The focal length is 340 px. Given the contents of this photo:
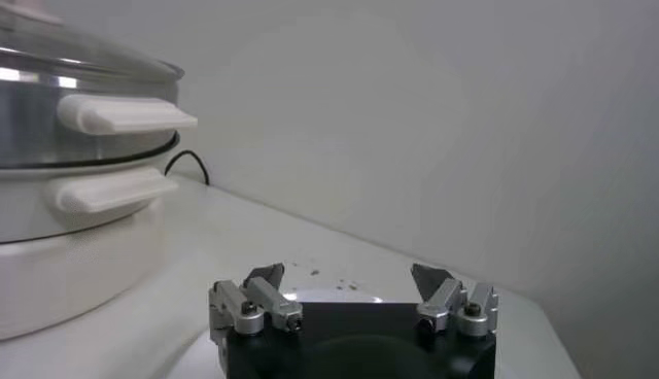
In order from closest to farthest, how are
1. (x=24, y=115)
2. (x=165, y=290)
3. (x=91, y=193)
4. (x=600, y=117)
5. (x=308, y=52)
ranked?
1. (x=24, y=115)
2. (x=91, y=193)
3. (x=165, y=290)
4. (x=600, y=117)
5. (x=308, y=52)

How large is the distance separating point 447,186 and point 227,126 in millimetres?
406

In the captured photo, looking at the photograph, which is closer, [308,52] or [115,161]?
[115,161]

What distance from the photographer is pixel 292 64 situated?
0.56 m

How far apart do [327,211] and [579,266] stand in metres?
0.40

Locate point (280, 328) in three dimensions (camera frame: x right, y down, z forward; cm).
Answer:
(-2.4, 6.2, 15.1)

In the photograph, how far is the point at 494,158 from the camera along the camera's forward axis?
506 mm

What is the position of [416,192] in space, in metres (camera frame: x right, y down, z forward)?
(0.136, 0.002, 0.553)

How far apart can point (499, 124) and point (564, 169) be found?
4.40 inches

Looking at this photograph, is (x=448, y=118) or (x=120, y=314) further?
(x=448, y=118)

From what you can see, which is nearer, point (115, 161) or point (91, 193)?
point (91, 193)

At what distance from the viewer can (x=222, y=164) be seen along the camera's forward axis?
2.121 feet

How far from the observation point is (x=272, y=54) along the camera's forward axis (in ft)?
1.87

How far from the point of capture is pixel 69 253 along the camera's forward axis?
0.27 m

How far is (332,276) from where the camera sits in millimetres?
467

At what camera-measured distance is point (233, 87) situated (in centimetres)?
60.3

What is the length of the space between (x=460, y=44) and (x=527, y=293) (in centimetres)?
40.1

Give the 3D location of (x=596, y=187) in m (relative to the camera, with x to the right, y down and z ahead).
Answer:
(0.375, -0.004, 0.476)

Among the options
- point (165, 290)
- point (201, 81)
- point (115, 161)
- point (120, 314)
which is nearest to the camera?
point (115, 161)

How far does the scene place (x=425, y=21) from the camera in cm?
49.0

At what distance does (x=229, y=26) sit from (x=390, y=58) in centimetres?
28.8

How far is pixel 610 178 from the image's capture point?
469 mm

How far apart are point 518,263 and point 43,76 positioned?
605 millimetres
